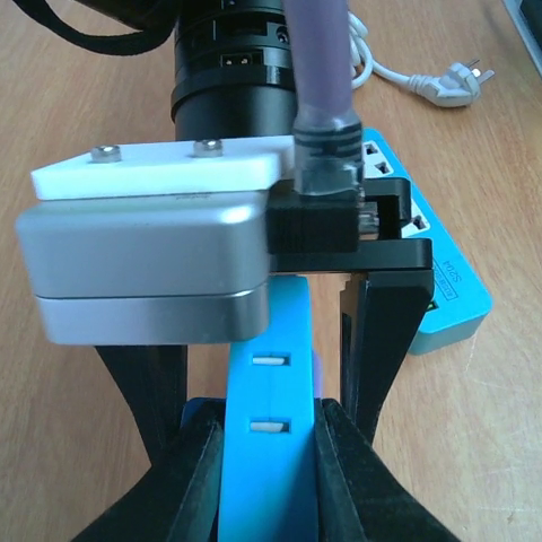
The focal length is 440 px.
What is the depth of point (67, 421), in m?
0.257
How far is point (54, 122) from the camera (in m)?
0.401
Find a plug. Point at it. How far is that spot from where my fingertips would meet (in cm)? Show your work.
Where the fingertips would meet: pixel (270, 424), depth ≈ 9.5 cm
Plug: pixel (457, 89), depth ≈ 34.8 cm
Forward = object depth − fingertip depth = 34.8 − 9.5 = 25.3 cm
Right of the fingertips ≈ 15.1 cm
Down from the fingertips ≈ -17.5 cm
Straight-line distance = √(forward² + right² + down²) = √(25.3² + 15.1² + (-17.5)²) = 34.3 cm
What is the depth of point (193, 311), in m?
0.073
